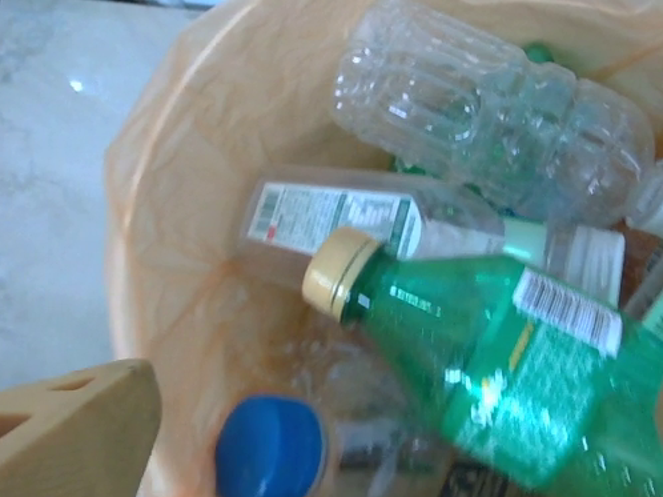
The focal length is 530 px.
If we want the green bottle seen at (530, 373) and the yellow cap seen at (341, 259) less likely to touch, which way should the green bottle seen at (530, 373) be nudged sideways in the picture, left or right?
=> right
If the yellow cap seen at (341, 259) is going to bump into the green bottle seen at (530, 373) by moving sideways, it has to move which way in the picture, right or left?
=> right
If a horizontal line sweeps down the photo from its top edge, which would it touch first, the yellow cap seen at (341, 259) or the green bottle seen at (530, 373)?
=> the yellow cap
